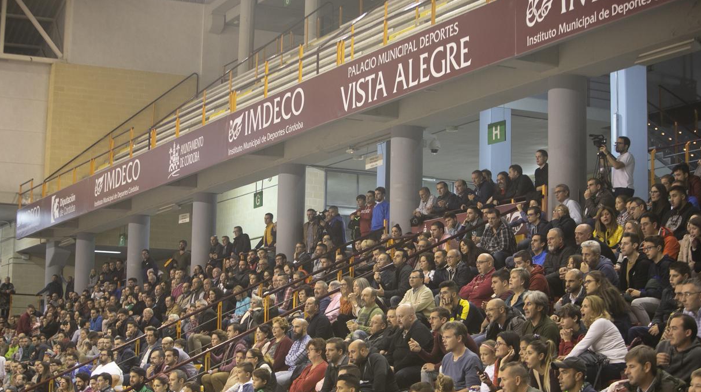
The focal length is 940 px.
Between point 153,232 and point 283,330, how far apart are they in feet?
62.3

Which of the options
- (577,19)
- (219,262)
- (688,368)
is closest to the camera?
(688,368)

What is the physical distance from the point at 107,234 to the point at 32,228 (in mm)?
3137

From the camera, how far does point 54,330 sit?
22686 mm

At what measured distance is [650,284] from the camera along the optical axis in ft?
26.6

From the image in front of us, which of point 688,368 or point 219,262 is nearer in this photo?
point 688,368

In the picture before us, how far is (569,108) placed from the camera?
11645 millimetres

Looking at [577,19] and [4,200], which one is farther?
[4,200]

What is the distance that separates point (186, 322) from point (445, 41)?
693 cm

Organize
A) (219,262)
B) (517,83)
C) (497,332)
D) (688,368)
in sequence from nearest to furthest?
(688,368) < (497,332) < (517,83) < (219,262)

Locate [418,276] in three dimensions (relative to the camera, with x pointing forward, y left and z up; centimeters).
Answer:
(1000, -73, -85)

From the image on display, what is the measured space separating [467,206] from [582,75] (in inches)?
92.8

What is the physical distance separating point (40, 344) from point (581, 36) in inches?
537

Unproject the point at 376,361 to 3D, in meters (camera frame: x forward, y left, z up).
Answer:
(8.66, -0.24, -1.52)

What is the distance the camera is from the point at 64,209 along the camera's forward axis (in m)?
24.6

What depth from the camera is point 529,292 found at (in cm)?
798

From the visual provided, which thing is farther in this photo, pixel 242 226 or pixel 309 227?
pixel 242 226

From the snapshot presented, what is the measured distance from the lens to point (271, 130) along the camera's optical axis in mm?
16279

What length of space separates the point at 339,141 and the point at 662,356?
9929mm

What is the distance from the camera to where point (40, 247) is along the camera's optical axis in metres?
29.4

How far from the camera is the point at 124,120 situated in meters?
29.2

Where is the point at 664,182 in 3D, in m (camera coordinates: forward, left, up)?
(10.15, -3.39, 0.14)

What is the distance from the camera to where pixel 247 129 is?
17.0 metres
